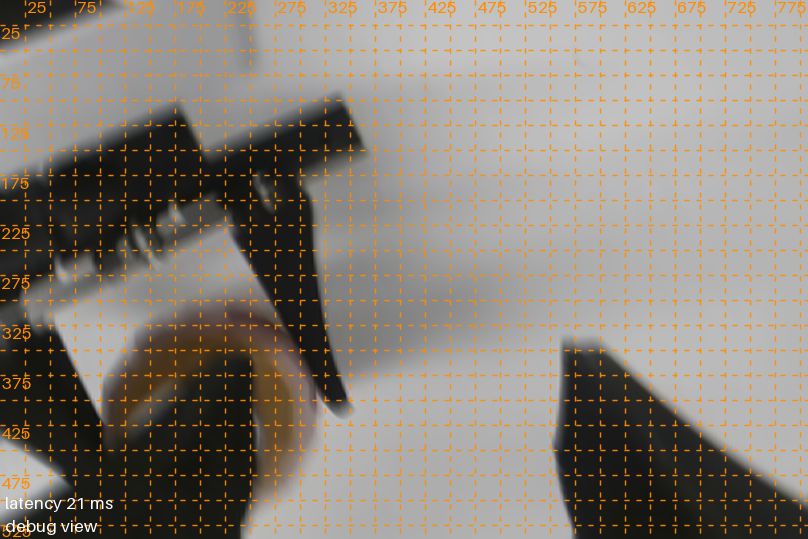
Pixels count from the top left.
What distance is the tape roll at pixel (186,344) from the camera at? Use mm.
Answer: 215 mm
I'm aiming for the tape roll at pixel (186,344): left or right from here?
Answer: Left
